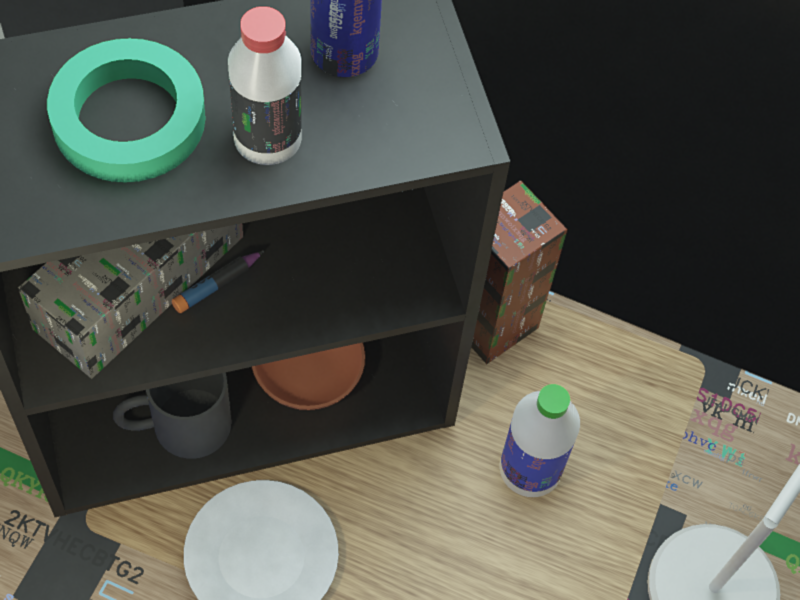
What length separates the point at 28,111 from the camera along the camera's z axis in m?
1.125

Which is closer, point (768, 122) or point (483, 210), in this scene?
point (483, 210)

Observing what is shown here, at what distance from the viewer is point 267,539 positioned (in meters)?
1.481

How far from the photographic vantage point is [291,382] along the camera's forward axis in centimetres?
155.2

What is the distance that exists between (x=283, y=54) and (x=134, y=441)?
613 millimetres

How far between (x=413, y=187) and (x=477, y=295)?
0.210 meters

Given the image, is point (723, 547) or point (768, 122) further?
point (768, 122)

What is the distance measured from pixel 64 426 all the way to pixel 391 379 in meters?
0.340

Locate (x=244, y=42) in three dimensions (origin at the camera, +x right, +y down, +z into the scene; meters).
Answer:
(-0.106, -0.175, 1.013)

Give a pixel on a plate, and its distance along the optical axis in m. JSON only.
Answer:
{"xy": [261, 545], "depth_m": 1.478}

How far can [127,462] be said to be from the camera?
150.4 centimetres

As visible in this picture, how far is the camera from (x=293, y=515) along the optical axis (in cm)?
149.0

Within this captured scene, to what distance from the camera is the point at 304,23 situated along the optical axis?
1179 mm

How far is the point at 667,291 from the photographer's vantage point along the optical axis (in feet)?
7.023

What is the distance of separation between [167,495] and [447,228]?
0.417m

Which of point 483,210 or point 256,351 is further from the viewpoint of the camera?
point 256,351

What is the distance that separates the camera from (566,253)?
2.170 meters

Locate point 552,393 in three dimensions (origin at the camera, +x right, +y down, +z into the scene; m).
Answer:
(0.143, 0.087, 1.392)
